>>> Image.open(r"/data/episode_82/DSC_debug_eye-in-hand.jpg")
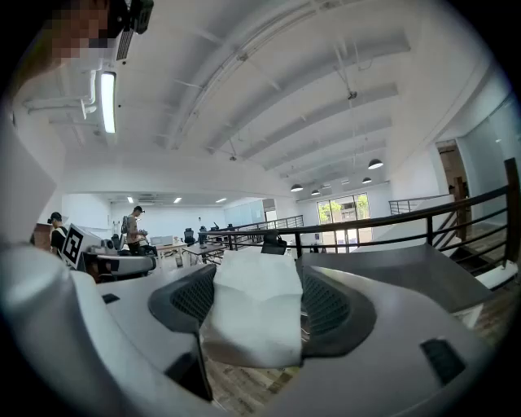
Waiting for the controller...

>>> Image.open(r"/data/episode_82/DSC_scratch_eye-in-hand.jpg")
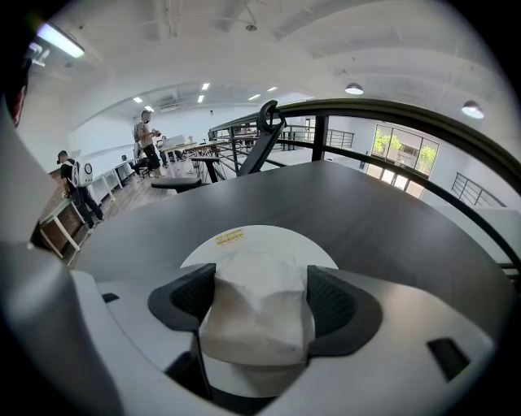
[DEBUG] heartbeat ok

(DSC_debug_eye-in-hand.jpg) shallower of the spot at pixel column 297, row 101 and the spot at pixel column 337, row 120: the spot at pixel column 297, row 101
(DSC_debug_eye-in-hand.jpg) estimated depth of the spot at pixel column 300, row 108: 270 cm
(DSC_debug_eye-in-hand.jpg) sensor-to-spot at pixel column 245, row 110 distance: 257 cm
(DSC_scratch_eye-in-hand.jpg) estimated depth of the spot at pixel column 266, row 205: 23 cm
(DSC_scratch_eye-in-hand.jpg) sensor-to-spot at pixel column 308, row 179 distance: 31 cm
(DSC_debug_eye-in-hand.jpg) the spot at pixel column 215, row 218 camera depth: 751 cm
